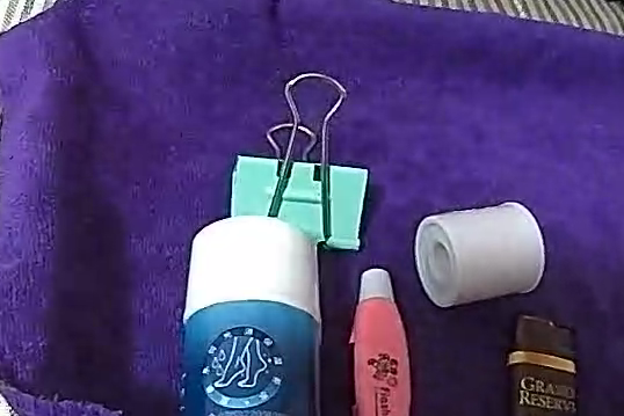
Prompt: Would turning the camera to the left make the white roll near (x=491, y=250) drift toward the edge of the frame?
Response: Yes

Prompt: Suppose the white roll moved straight down the image without any sideways drift. Would it end up in the left half of the frame?
Response: No

